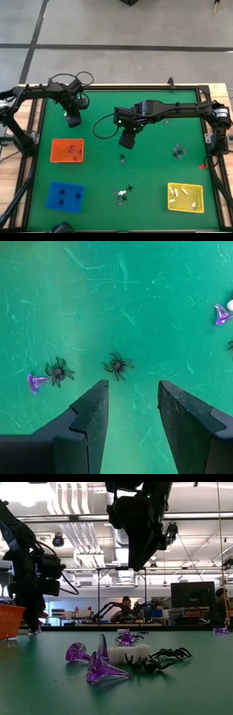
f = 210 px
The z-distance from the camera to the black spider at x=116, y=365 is 9.5 inches.
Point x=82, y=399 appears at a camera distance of 3.2 inches.
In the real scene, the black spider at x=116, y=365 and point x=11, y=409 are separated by 5.3 inches, point to point.
